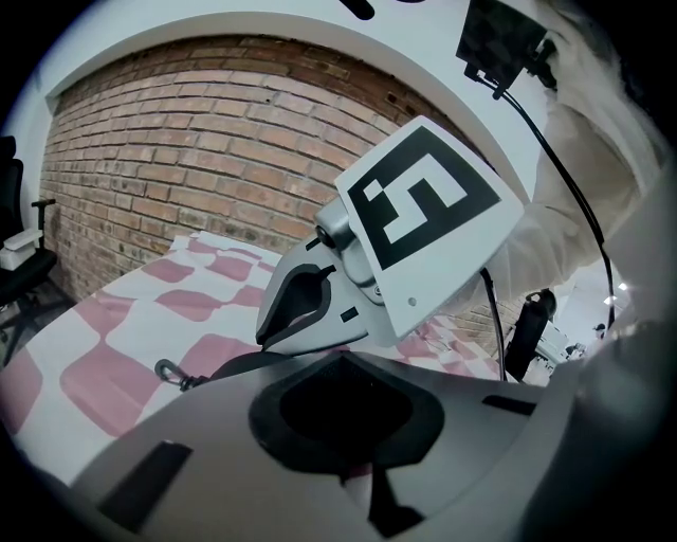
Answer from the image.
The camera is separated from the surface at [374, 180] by 3.4 inches.
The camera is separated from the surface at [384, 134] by 15.5 inches.
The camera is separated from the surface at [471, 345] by 13.4 inches.
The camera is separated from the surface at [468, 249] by 2.1 inches.
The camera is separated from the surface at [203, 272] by 9.1 inches.
